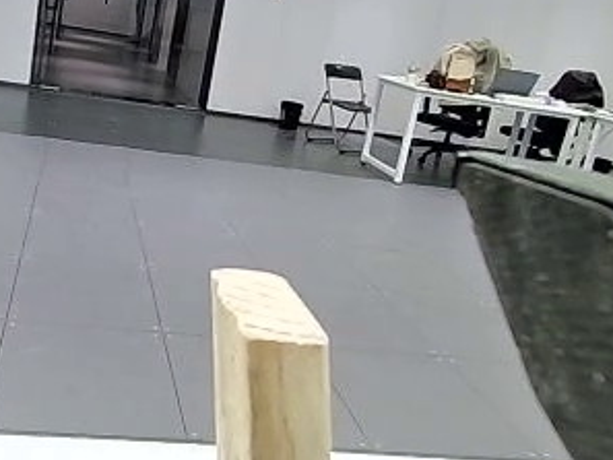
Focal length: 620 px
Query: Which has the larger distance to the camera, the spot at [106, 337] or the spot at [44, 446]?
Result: The spot at [106, 337].
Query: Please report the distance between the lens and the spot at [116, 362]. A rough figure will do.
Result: 1790 mm.
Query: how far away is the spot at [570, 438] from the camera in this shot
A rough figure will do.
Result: 81 mm.
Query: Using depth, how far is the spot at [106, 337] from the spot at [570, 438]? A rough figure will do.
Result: 1940 mm.
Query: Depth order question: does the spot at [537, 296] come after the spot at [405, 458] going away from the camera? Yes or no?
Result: No.
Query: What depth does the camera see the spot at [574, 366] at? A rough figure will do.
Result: 79 mm.
